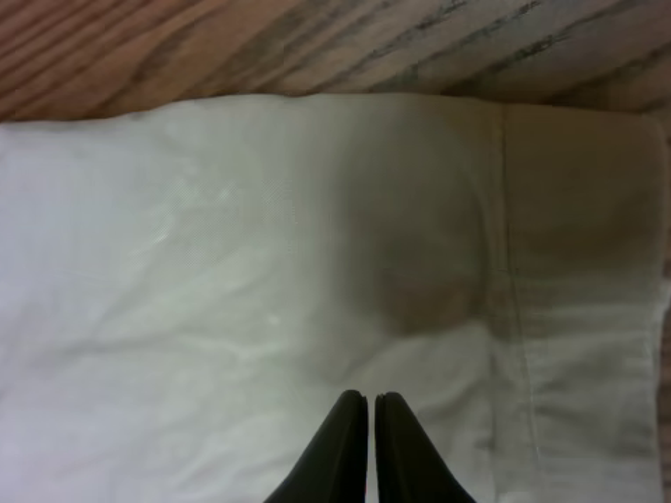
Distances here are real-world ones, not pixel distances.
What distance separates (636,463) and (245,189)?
13.2 centimetres

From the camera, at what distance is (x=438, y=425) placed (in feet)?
0.426

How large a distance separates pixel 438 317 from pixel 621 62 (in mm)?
74

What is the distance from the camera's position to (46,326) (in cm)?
17.4

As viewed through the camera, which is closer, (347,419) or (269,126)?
(347,419)

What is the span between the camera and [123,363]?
0.167 metres

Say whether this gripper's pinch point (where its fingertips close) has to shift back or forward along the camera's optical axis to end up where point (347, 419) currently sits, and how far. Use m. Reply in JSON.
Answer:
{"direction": "back", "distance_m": 0.018}

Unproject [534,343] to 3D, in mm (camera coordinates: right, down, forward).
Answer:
(52, 24, 115)

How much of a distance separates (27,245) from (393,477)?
0.158 m

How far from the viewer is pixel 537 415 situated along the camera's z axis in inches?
4.71

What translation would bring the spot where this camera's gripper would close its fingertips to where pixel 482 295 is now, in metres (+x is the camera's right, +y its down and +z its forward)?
(0.032, -0.023, 0.021)

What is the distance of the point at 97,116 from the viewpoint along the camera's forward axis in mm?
140

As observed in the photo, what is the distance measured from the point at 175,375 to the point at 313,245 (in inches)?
2.90

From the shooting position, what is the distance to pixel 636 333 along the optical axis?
0.107 meters

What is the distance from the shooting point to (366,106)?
113 mm

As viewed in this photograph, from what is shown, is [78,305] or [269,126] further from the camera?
[78,305]

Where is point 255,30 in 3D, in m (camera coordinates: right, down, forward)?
(-0.020, -0.056, 0.116)

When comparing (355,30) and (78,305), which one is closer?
(355,30)

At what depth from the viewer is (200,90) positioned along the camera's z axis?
126mm

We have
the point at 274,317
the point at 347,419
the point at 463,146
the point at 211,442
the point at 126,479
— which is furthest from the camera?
the point at 126,479

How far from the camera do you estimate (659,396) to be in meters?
0.110

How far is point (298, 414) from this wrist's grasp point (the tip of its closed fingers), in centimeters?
5.9

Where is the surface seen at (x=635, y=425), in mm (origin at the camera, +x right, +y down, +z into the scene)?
(79, 46, 113)

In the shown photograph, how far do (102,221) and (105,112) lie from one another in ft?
0.114

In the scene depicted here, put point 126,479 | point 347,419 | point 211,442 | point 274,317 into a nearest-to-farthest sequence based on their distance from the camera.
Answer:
1. point 347,419
2. point 274,317
3. point 211,442
4. point 126,479

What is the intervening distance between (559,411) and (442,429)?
0.033 metres

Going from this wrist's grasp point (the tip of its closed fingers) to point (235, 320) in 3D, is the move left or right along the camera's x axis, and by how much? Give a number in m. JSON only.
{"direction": "left", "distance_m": 0.038}
